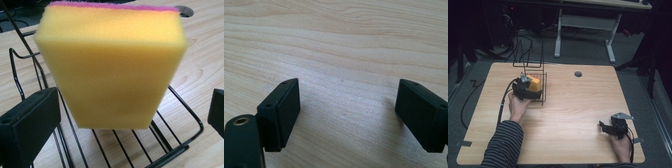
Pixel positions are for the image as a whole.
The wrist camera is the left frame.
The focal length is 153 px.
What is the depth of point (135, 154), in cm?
17.2
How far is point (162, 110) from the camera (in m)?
0.204
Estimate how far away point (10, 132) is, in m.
0.056
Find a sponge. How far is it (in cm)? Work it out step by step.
Location: (112, 67)
Edges: (46, 63), (175, 70)
Size in the image = sqrt((175 - 46)^2 + (70 - 63)^2) = 129 px
Actual size ≈ 6.7 cm
Depth = focal length * actual size / size in the image = 153 * 6.7 / 129 = 7.9 cm
